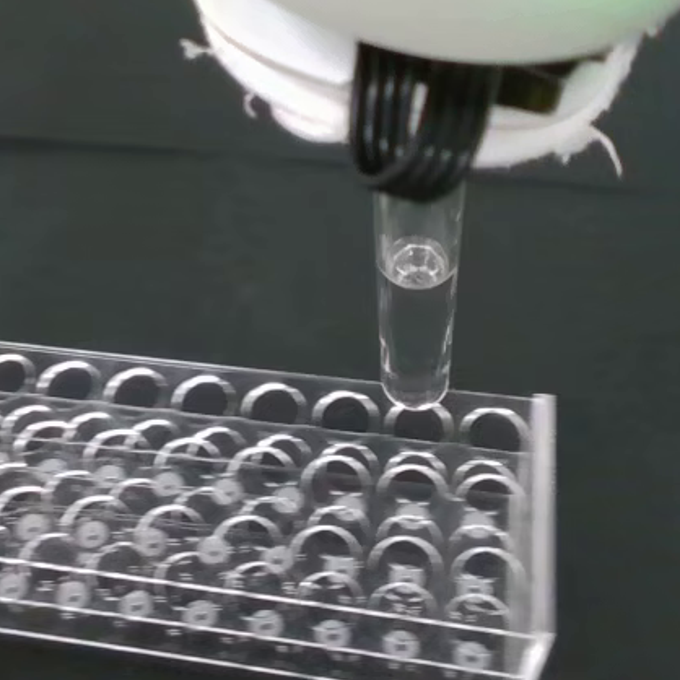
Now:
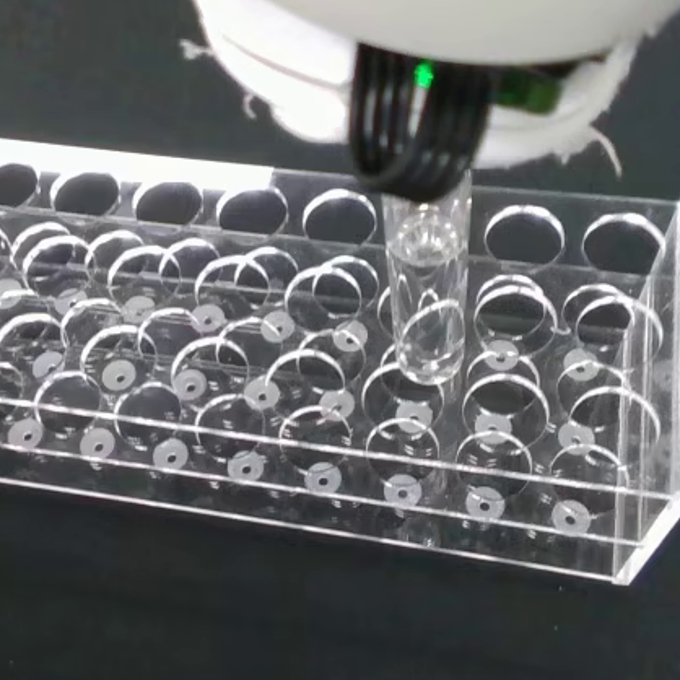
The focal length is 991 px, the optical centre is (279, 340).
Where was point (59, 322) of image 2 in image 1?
[42, 490]
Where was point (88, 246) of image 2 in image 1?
[70, 425]
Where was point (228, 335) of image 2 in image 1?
[184, 502]
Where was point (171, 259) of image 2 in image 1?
[139, 437]
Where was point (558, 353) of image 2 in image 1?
[455, 517]
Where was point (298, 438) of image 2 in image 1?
[244, 588]
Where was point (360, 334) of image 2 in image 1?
[295, 498]
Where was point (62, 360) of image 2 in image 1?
[41, 521]
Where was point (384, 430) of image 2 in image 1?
[316, 581]
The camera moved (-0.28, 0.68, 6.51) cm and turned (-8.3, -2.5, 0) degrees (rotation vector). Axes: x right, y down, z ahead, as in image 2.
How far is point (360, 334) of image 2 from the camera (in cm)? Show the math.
Match in image 1: (295, 498)
Lens distortion: small
Without the rotation = (295, 498) rotated by (8.3, 2.5, 0) degrees = (338, 353)
Shift in x = 338 − 360 = -22 px
Pixels from centre = 338 − 279 = 59 px
Depth = (focal length × move right − pixels from centre × move ahead) ÷ shift = (991 × (-0.28) − 59 × 6.51) ÷ (-22) = (-277.48 − 384.09) ÷ (-22) = -661.57 ÷ (-22) = 30.1 cm
